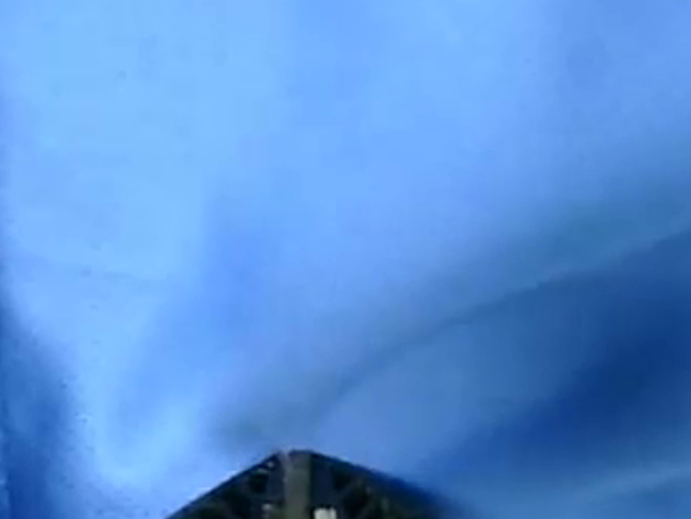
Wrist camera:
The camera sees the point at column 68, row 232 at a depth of 12 cm.
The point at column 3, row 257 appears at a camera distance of 12 cm.
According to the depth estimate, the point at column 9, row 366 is 12 cm from the camera.
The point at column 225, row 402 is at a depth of 12 cm.
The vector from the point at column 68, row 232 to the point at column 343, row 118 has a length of 4 cm.
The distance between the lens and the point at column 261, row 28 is 11 cm.
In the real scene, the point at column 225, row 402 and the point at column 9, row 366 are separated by 3 cm, point to point.
